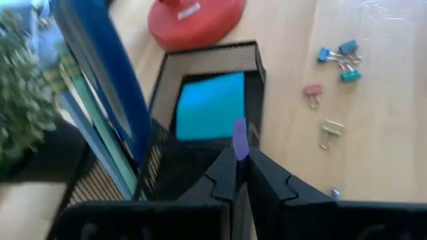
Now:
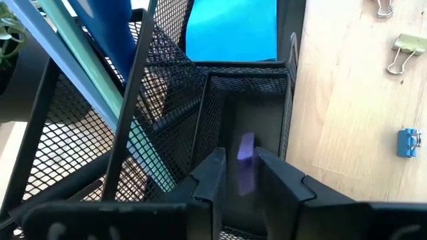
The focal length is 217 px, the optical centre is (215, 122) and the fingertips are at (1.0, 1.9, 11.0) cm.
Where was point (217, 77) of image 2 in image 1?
[200, 150]
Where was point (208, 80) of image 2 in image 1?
[193, 152]
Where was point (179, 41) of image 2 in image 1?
[170, 121]
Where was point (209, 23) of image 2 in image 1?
[194, 107]
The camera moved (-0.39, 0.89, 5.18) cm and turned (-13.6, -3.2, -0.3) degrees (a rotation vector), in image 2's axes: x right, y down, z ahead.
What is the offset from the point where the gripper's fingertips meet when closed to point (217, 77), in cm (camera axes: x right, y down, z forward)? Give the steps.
Match in image 1: (200, 150)
Lens distortion: small
Corrected for the turn = (200, 150) rotated by (13.6, 3.2, 0.3) degrees = (212, 98)
Shift in y = 98 − 77 = 21 px
Pixels from centre = 98 − 122 = -24 px
Depth = (focal length × move down − pixels from centre × move ahead) ÷ shift = (217 × 0.89 − (-24) × 5.18) ÷ 21 = (193.13 − (-124.32)) ÷ 21 = 317.45 ÷ 21 = 15.1 cm
Right of the camera = (x − centre x) × depth ÷ focal length = (217 − 215) × 15.1 ÷ 217 = 0.1 cm
Down from the camera = (y − centre y) × depth ÷ focal length = (77 − 122) × 15.1 ÷ 217 = -3.1 cm
From the fingertips = (right, down, depth) − fingertips = (0.1, -3.1, 15.1) − (1.0, 1.9, 11.0) = (-0.9, -5.0, 4.1) cm
Between the fingers? no
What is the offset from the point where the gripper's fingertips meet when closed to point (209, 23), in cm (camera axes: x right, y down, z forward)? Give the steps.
Match in image 1: (194, 107)
Lens distortion: small
Corrected for the turn = (194, 107) rotated by (13.6, 3.2, 0.3) degrees = (206, 53)
Shift in y = 53 − 23 = 30 px
Pixels from centre = 53 − 122 = -69 px
Depth = (focal length × move down − pixels from centre × move ahead) ÷ shift = (217 × 0.89 − (-69) × 5.18) ÷ 30 = (193.13 − (-357.42)) ÷ 30 = 550.55 ÷ 30 = 18.4 cm
Right of the camera ≈ -0.5 cm
Down from the camera ≈ -8.5 cm
From the fingertips = (right, down, depth) − fingertips = (-0.5, -8.5, 18.4) − (1.0, 1.9, 11.0) = (-1.5, -10.4, 7.4) cm
Between the fingers? no
